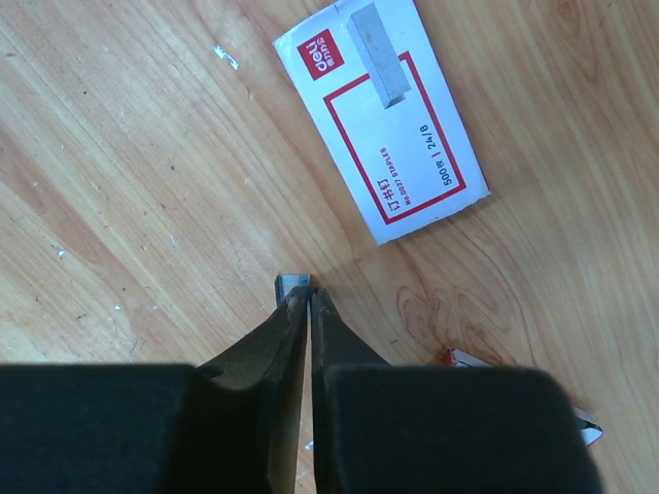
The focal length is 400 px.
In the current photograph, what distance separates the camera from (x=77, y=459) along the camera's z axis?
0.096 ft

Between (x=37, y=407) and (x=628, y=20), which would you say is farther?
(x=628, y=20)

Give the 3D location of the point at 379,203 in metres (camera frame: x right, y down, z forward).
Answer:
(0.016, -0.013, 0.124)

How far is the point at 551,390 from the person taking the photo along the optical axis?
0.03 m

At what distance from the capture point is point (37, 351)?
17.2cm

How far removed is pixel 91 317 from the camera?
6.43 inches

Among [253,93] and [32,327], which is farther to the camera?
[32,327]

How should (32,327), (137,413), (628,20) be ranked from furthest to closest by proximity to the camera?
(32,327), (628,20), (137,413)

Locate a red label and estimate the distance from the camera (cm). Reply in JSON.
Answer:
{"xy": [320, 54], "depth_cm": 11.0}

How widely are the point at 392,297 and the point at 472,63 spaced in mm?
83

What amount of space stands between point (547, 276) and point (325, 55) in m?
0.11

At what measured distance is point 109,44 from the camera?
0.12m

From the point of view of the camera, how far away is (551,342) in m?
0.15

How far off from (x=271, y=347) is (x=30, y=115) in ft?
0.39

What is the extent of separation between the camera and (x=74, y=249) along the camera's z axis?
15.2cm

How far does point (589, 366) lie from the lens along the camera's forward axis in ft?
0.52

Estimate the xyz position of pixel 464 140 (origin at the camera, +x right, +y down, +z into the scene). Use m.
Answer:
(0.040, -0.030, 0.116)

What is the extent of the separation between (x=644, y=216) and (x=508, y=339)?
6.3cm
